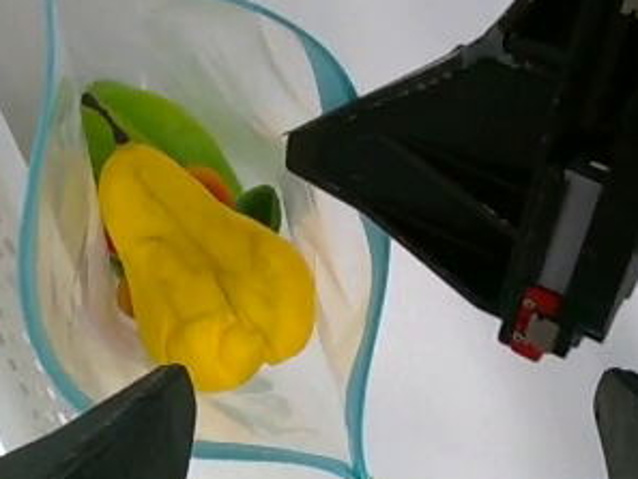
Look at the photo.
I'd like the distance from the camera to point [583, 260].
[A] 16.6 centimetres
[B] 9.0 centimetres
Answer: [A] 16.6 centimetres
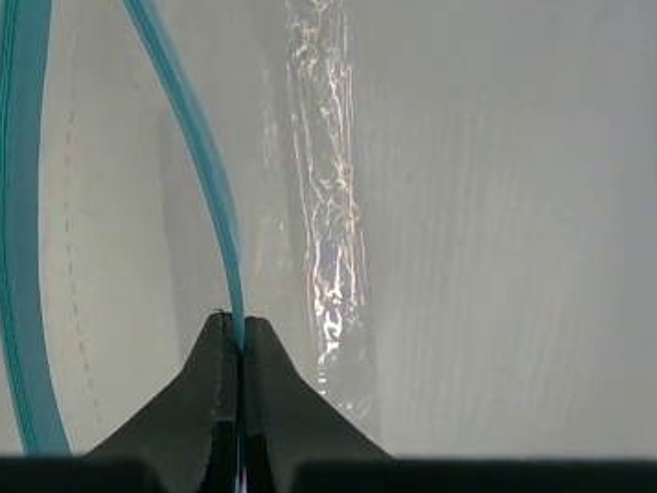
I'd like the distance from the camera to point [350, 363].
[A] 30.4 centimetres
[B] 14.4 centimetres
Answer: [A] 30.4 centimetres
